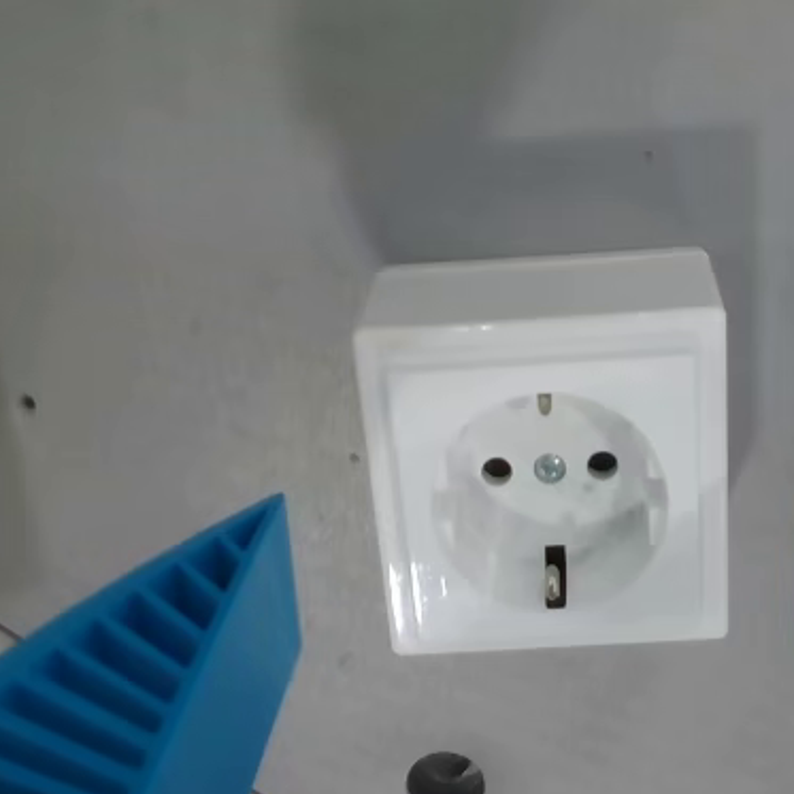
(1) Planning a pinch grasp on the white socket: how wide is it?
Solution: 5.9 centimetres
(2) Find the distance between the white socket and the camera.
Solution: 21.2 centimetres
